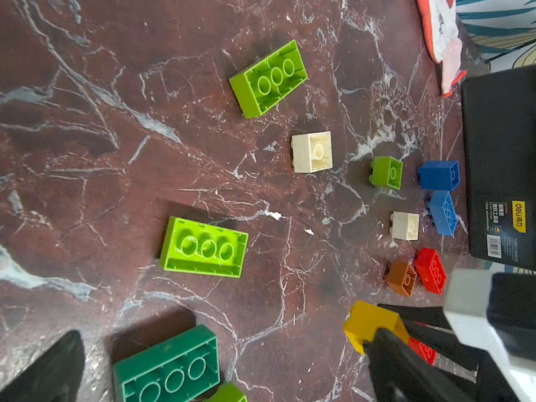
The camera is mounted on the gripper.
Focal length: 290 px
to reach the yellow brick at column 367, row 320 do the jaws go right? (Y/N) Y
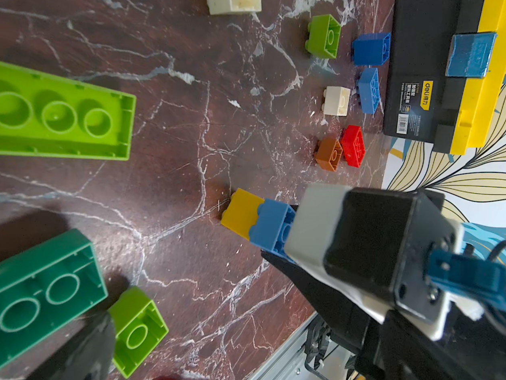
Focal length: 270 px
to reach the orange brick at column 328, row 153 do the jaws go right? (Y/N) Y
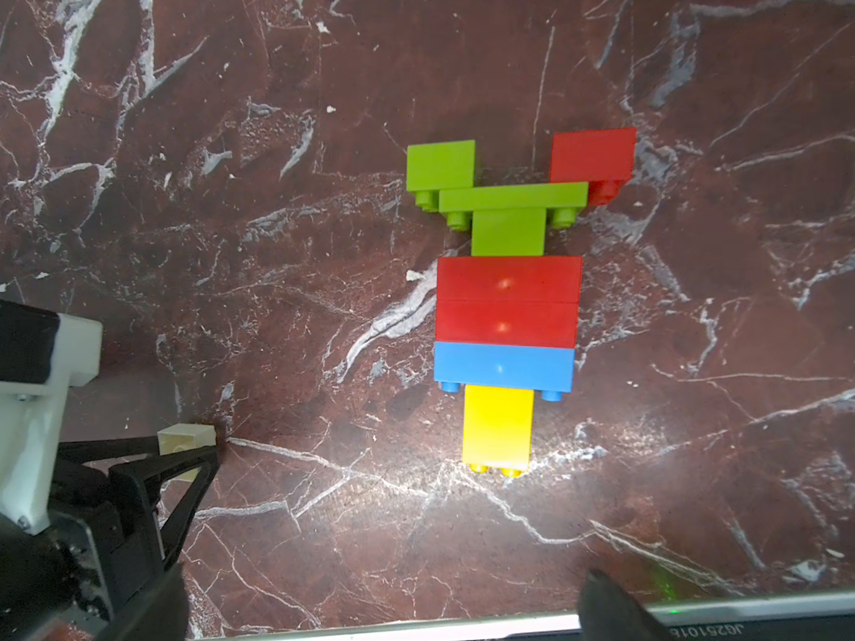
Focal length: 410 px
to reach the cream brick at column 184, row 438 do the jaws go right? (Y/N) N
